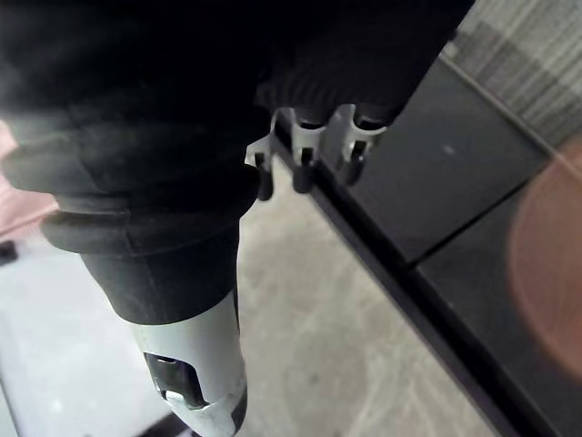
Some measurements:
1. What is the distance between the camera and the point at [395, 86] in cm? Just the number.
7.8
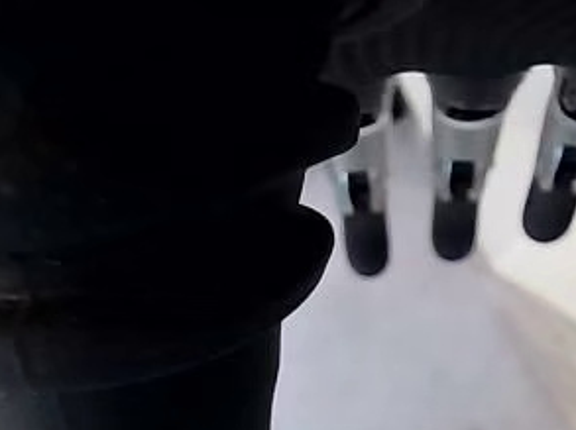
2. What is the distance between the camera and the point at [36, 427] in cm? Just the number.
6.3
